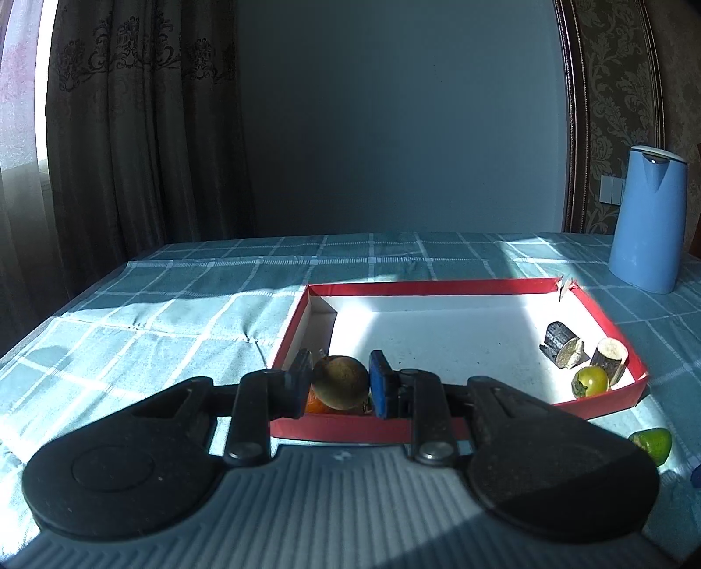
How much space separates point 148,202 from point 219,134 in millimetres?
463

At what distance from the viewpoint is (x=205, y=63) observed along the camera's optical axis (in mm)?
957

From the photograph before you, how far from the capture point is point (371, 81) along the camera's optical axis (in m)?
1.015

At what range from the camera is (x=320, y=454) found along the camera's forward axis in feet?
0.197

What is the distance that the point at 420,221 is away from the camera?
1164 millimetres

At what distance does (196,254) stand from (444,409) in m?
0.622

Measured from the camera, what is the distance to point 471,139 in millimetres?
985

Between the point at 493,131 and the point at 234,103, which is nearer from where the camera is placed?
the point at 493,131

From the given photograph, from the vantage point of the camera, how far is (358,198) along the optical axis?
119.9 cm

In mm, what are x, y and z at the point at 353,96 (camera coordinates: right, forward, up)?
(41, 1054, 660)

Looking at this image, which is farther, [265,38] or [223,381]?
[265,38]

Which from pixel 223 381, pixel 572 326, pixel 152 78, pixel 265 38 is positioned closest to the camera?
pixel 223 381

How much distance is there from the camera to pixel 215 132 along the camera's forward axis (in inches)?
43.30

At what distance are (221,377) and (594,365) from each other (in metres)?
0.334

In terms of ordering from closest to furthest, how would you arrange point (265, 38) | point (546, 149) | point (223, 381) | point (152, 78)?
point (223, 381), point (152, 78), point (546, 149), point (265, 38)

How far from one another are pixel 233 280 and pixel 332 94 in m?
0.921

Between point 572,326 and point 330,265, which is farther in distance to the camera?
point 330,265

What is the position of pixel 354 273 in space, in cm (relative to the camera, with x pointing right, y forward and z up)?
(1.8, 47.2, 0.7)

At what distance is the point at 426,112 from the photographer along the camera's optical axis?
3.283 feet

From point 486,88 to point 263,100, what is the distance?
853 mm

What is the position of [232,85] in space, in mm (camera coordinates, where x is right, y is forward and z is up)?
(-453, 1126, 798)

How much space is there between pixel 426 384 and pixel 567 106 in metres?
1.089

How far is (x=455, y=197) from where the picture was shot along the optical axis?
108.4 cm
